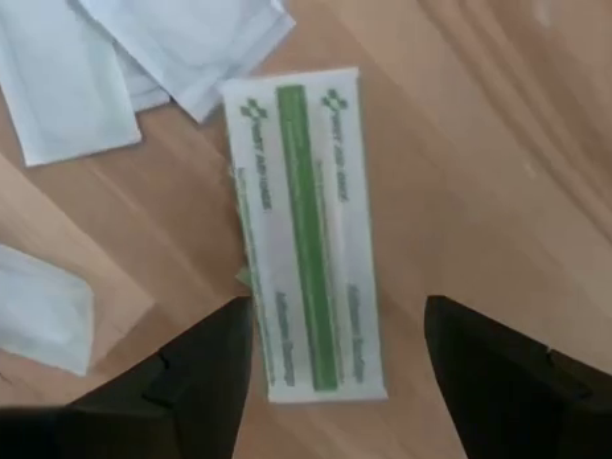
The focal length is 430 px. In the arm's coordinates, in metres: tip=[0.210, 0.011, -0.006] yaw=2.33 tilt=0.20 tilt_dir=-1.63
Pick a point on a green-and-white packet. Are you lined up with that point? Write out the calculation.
Green-and-white packet: pixel (292, 113)
Going straight down, the gripper lands at: (348, 295)
Gap right in the picture ≈ -0.015 m
Gap up in the picture ≈ 0.049 m
Picture right, in the arm's axes = (cos(yaw), sin(yaw)) = (cos(2.33), sin(2.33)) = (-0.688, 0.725)
Picture up, in the arm's axes = (-sin(yaw), cos(yaw)) = (-0.725, -0.688)
Move = gap right × picture right + gap up × picture up = -0.015 × (-0.688, 0.725) + 0.049 × (-0.725, -0.688) = (-0.025, -0.045) m
New position = tip + move = (0.210, 0.011) + (-0.025, -0.045) = (0.185, -0.034) m
Length of the move = √((-0.025)² + (-0.045)²) = 0.051 m
Lined up (within 0.02 m)? 0.051 ≥ 0.02, so no
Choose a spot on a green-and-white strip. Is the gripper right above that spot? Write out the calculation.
Green-and-white strip: pixel (311, 238)
Going straight down, the gripper lands at: (348, 295)
Gap right in the picture ≈ -0.010 m
Gap up in the picture ≈ 0.017 m
Picture right, in the arm's axes = (cos(yaw), sin(yaw)) = (cos(2.33), sin(2.33)) = (-0.688, 0.725)
Picture up, in the arm's axes = (-sin(yaw), cos(yaw)) = (-0.725, -0.688)
Move = gap right × picture right + gap up × picture up = -0.010 × (-0.688, 0.725) + 0.017 × (-0.725, -0.688) = (-0.005, -0.019) m
New position = tip + move = (0.210, 0.011) + (-0.005, -0.019) = (0.205, -0.008) m
Length of the move = √((-0.005)² + (-0.019)²) = 0.01965 m
Lined up (within 0.02 m)? 0.01965 < 0.02, so yes
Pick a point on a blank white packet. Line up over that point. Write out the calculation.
Blank white packet: pixel (198, 41)
Going straight down, the gripper lands at: (348, 295)
Gap right in the picture ≈ -0.039 m
Gap up in the picture ≈ 0.067 m
Picture right, in the arm's axes = (cos(yaw), sin(yaw)) = (cos(2.33), sin(2.33)) = (-0.688, 0.725)
Picture up, in the arm's axes = (-sin(yaw), cos(yaw)) = (-0.725, -0.688)
Move = gap right × picture right + gap up × picture up = -0.039 × (-0.688, 0.725) + 0.067 × (-0.725, -0.688) = (-0.022, -0.074) m
New position = tip + move = (0.210, 0.011) + (-0.022, -0.074) = (0.188, -0.063) m
Length of the move = √((-0.022)² + (-0.074)²) = 0.077 m
Lined up already (within 0.02 m)? 0.077 ≥ 0.02, so no
